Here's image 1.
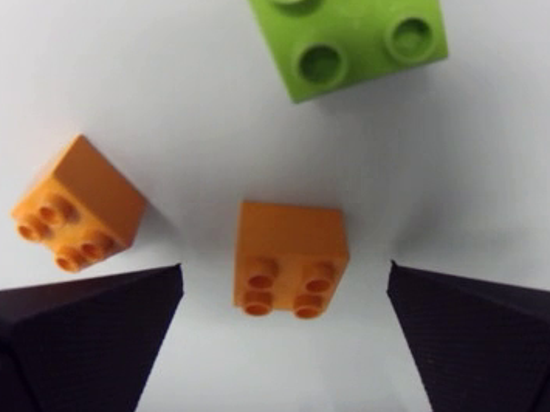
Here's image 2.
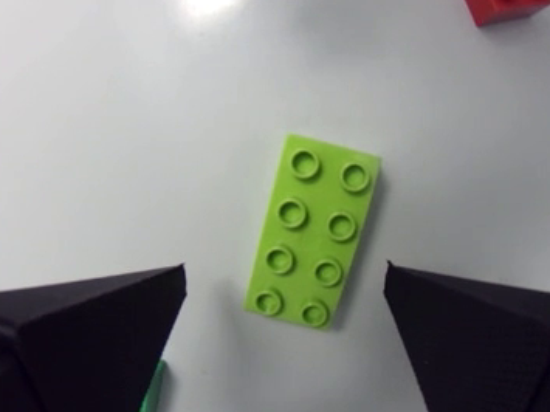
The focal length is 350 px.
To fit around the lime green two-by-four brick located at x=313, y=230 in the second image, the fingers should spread 3.2 centimetres.
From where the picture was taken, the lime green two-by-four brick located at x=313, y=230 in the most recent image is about 11.8 centimetres away.
